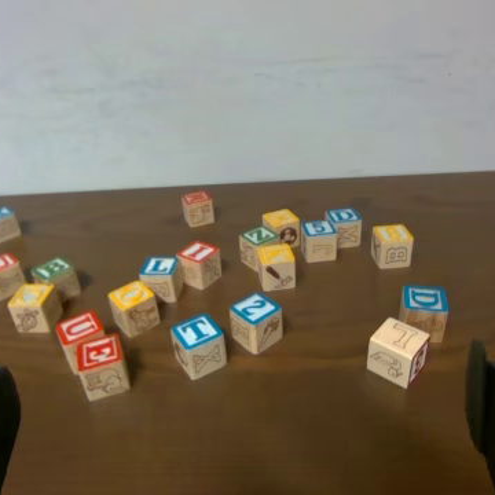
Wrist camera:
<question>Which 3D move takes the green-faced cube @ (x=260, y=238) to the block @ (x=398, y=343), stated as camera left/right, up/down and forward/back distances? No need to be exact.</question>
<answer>86 mm right / 72 mm down / 131 mm back</answer>
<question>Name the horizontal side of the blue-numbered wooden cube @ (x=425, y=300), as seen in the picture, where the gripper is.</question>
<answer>left</answer>
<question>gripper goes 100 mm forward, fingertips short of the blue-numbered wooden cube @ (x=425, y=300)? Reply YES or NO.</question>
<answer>YES</answer>
